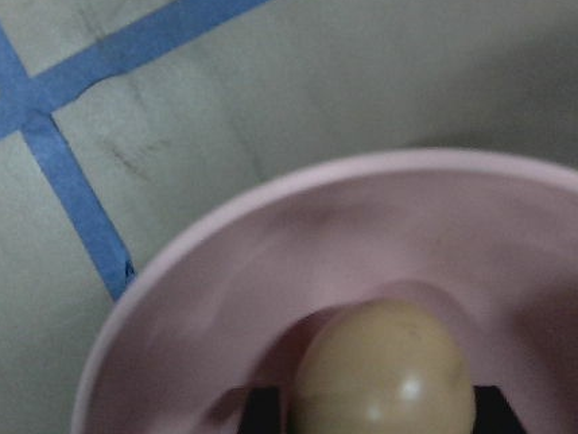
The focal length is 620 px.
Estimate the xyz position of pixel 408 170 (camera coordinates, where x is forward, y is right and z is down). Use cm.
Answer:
(13.2, 2.6, -1.0)

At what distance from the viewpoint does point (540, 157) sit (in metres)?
0.146

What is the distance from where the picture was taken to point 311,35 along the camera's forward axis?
0.490ft

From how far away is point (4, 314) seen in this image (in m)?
0.187

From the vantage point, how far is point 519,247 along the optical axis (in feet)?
0.462

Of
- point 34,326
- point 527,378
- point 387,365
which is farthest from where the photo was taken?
point 34,326

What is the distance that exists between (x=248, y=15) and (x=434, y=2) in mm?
45

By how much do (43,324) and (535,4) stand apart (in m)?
0.157

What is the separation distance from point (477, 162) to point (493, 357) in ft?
0.186

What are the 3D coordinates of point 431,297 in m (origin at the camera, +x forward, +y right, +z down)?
(0.156, 0.036, 0.020)

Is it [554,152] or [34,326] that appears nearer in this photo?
[554,152]

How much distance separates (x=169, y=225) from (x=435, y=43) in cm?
8.4

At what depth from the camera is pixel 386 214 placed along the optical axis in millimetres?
144

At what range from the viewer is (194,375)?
0.511 ft

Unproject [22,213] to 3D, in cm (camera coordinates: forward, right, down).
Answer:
(17.7, -7.4, -0.1)

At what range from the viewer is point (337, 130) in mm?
154

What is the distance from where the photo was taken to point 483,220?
0.139 metres

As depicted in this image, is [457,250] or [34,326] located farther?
[34,326]

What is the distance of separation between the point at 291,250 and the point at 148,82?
0.057 metres

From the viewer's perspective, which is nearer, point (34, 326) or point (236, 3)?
point (236, 3)

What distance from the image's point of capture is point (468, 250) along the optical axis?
0.146 meters

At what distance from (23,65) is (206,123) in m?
0.051

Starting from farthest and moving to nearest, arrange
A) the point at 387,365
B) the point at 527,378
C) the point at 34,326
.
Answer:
the point at 34,326 > the point at 527,378 > the point at 387,365
